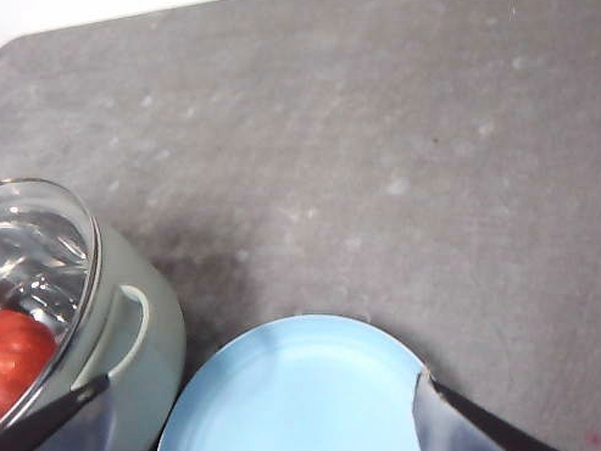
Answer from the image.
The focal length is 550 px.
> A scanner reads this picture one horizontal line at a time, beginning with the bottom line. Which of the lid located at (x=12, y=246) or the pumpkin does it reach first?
The pumpkin
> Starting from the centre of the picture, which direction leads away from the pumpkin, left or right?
Right
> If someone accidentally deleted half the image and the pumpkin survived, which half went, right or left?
Right
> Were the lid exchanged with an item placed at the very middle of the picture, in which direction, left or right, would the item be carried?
Left
